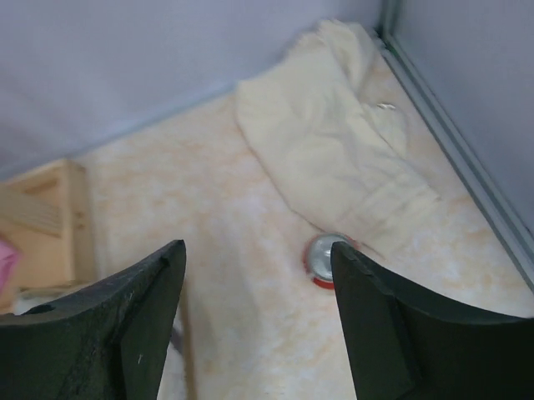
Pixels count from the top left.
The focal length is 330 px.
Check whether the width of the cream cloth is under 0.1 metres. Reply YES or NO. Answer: NO.
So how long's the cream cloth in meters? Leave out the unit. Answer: 0.325
